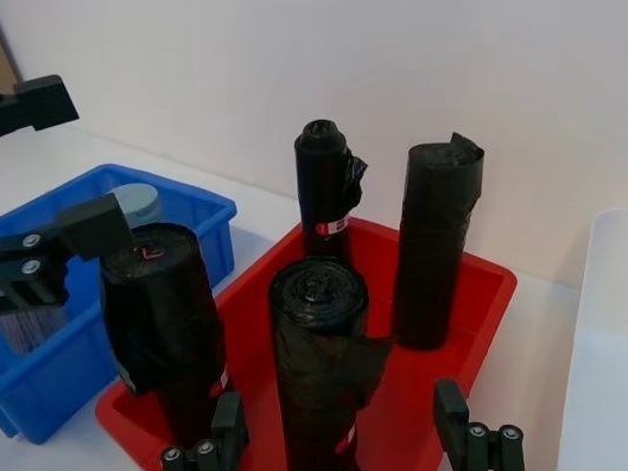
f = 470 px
* **camera-to-spot at pixel <184, 71> distance (centimeters):** 55.5
* **the spot at pixel <169, 147> distance from lens (centimeters):** 65.1
* **measured depth of the spot at pixel <243, 210> (centimeters):** 55.5
* **farther one between the spot at pixel <422, 415> and the spot at pixel <170, 348>:** spot at pixel <422, 415>
* **the spot at pixel <243, 210> to the spot at pixel <184, 71> straight line (centimeters):** 17.7
